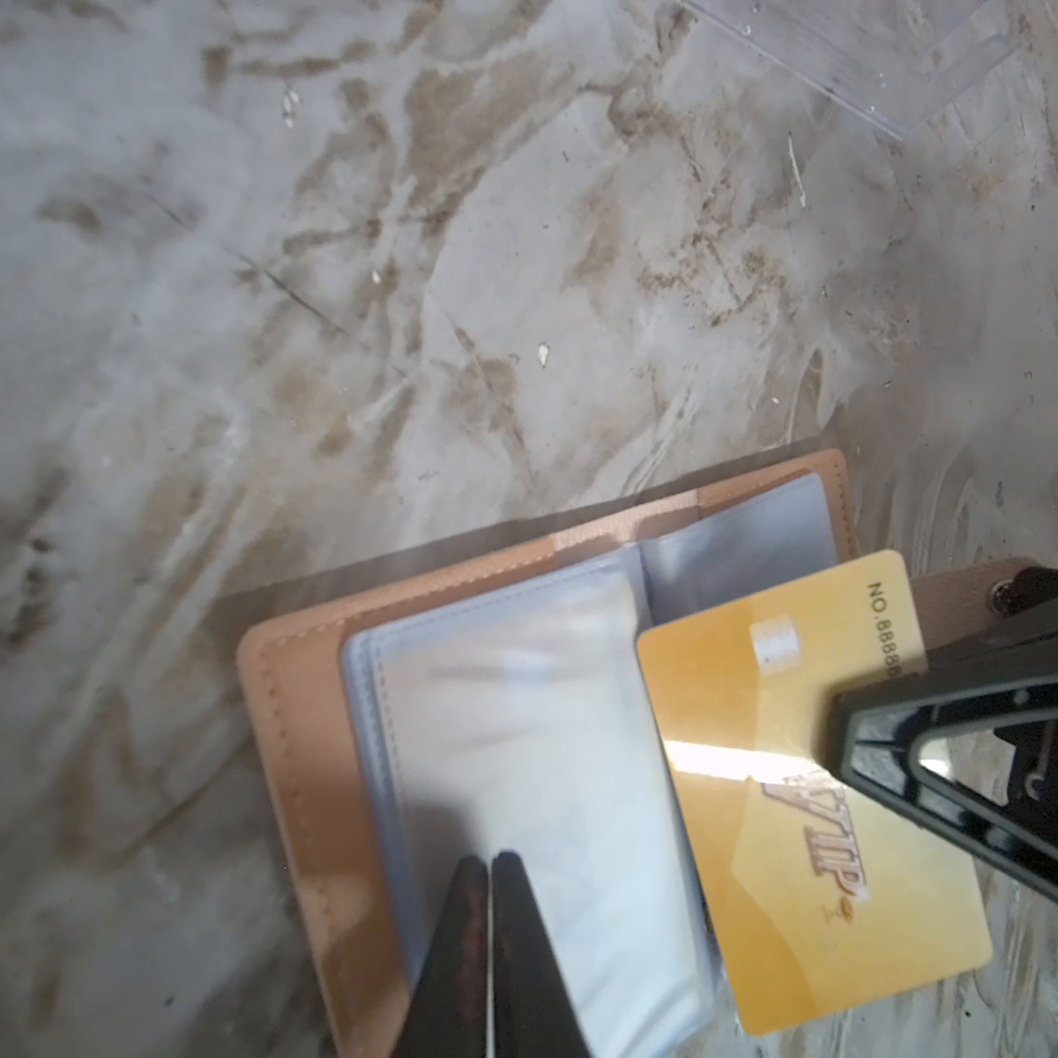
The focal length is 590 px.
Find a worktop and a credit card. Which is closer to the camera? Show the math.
Worktop: pixel (18, 412), depth ~ 7.9 cm
Credit card: pixel (787, 825), depth ~ 11.9 cm
Depths: 7.9 < 11.9
Closer to the camera: worktop
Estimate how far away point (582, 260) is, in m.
0.129
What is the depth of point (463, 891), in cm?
8.5
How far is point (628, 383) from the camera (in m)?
0.134
